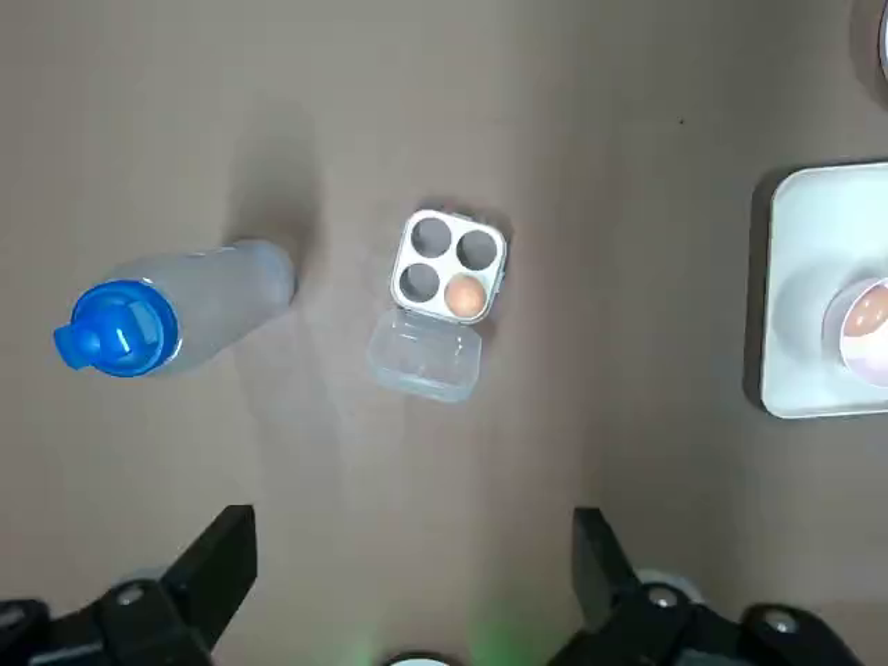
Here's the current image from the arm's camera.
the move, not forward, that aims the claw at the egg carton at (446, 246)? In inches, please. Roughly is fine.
right by 0 inches, up by 4 inches
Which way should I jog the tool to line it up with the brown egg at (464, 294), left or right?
right
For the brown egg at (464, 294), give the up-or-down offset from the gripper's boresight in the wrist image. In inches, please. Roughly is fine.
up by 2 inches
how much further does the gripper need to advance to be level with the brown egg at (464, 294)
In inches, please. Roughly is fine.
~15 inches
